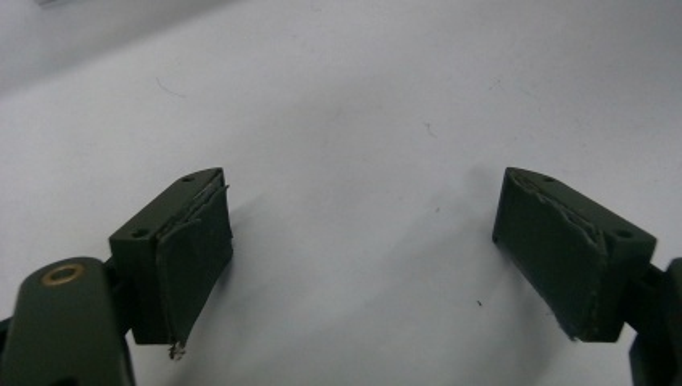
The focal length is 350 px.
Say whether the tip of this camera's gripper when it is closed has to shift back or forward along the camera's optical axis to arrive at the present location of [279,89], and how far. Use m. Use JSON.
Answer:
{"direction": "forward", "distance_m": 0.023}

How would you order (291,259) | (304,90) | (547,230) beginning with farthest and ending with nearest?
1. (304,90)
2. (291,259)
3. (547,230)

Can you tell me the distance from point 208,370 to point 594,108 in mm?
155

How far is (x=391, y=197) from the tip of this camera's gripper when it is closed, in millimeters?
14

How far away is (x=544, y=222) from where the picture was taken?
79mm

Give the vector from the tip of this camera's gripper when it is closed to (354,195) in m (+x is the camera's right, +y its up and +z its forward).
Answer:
(0.000, -0.005, 0.005)

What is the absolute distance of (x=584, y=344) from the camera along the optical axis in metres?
0.09

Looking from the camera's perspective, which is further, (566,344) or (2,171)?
(2,171)

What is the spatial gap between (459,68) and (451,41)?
15 mm

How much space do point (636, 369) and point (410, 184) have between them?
0.07 m

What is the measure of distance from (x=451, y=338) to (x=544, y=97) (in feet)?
0.32

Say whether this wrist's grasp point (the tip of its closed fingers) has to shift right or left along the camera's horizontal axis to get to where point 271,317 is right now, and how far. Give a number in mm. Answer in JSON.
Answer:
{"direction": "left", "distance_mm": 24}

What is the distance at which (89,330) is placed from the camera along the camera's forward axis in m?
0.05

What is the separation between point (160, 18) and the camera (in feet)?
0.48

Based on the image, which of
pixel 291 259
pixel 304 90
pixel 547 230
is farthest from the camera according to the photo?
pixel 304 90

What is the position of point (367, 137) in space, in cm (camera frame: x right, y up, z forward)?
(0.9, 1.9, 12.2)

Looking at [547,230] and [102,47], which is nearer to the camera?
[547,230]

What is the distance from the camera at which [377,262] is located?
0.10m

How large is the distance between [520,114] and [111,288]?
0.13 meters

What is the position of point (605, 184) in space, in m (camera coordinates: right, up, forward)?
(0.088, 0.003, 0.115)

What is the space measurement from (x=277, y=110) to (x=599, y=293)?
10.6 centimetres

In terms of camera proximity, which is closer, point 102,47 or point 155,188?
point 155,188

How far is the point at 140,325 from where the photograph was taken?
0.07 m

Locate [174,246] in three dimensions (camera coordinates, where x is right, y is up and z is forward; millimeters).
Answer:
(-32, -10, 66)

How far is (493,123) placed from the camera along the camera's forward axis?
0.12 m

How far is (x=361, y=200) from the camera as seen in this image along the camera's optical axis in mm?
111

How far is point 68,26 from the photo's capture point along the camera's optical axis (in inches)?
5.68
